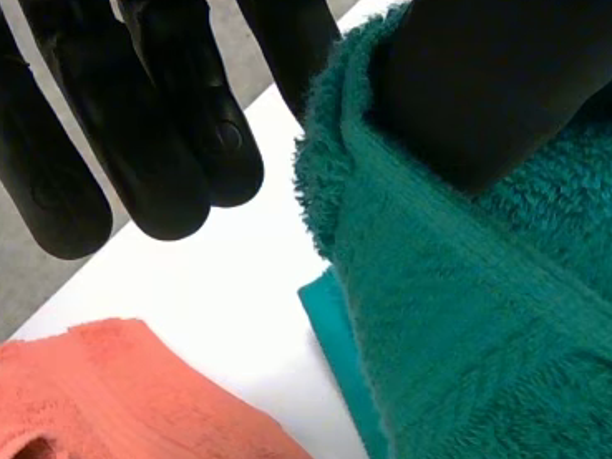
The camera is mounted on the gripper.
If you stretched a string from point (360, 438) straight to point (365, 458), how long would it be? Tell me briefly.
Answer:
The straight-line distance between point (360, 438) and point (365, 458) is 8 millimetres.
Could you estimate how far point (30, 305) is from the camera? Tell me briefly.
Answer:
Along the camera's viewing axis, point (30, 305) is 627 millimetres out.
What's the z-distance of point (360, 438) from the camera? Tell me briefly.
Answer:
Along the camera's viewing axis, point (360, 438) is 280 millimetres out.
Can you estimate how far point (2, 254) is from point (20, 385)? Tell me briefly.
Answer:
distance from point (20, 385) to point (2, 254) is roughly 320 millimetres
